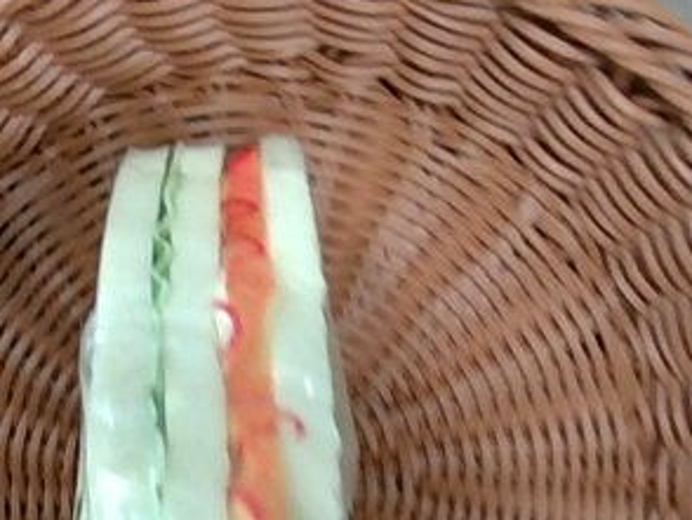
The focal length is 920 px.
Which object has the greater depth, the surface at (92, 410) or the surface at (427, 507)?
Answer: The surface at (427, 507).
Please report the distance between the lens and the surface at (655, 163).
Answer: Approx. 22.8 centimetres.
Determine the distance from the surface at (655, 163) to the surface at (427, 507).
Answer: Approx. 11.2 centimetres.
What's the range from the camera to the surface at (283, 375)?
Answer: Approx. 18.6 centimetres.
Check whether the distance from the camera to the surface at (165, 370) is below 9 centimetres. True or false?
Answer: False.
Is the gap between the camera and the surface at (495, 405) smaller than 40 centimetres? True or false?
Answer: True.
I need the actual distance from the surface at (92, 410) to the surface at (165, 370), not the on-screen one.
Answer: Approx. 1.7 centimetres.
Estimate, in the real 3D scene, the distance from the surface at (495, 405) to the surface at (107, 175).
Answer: Approx. 12.7 centimetres.
